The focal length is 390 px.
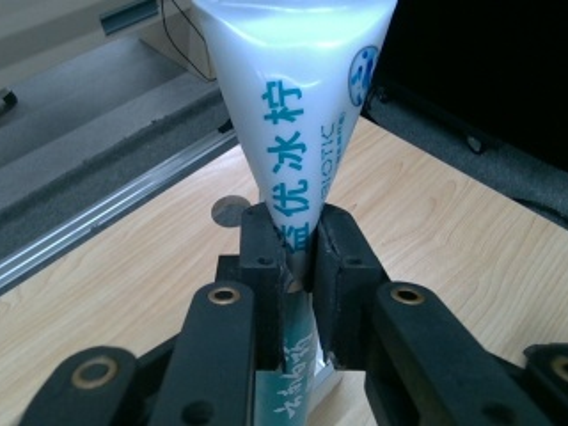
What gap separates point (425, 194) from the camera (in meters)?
0.484

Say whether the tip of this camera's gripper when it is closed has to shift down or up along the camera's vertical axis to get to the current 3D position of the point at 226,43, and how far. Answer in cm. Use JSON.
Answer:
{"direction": "up", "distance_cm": 3.8}

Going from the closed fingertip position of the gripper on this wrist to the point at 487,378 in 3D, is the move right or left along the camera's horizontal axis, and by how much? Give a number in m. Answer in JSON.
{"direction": "right", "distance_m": 0.027}

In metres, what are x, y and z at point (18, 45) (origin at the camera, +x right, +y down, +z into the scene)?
(-0.788, -0.499, 1.079)

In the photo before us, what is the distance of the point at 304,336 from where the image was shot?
0.352 feet

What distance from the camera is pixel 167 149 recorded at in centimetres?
141.4

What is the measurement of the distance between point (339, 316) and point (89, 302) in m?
0.381

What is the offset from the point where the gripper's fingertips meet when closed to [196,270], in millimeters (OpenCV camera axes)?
(-96, 55, 299)

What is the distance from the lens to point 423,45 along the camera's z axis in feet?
4.302

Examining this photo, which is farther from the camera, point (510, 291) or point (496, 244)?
point (496, 244)

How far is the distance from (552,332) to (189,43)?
1.623m

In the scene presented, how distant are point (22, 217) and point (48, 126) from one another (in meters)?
0.466

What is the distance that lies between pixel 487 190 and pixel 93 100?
5.267ft

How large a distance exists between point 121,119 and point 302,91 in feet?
5.343

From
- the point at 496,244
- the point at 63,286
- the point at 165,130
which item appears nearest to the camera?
the point at 63,286

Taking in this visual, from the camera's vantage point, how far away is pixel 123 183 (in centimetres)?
130.8

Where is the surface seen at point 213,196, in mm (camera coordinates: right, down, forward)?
(-88, -21, 478)

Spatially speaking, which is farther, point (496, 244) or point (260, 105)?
point (496, 244)

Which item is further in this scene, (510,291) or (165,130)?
(165,130)

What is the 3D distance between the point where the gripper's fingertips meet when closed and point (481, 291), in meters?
0.358

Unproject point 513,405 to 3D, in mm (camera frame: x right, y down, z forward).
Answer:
(28, 24, 50)

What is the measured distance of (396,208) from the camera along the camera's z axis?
1.538 feet

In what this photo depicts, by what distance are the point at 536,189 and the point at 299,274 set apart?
58.75 inches

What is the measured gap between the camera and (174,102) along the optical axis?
158.7 centimetres

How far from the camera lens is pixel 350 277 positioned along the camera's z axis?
0.078 m

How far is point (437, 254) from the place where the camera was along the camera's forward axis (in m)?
0.430

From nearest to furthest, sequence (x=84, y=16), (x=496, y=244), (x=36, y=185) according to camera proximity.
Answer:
1. (x=496, y=244)
2. (x=84, y=16)
3. (x=36, y=185)
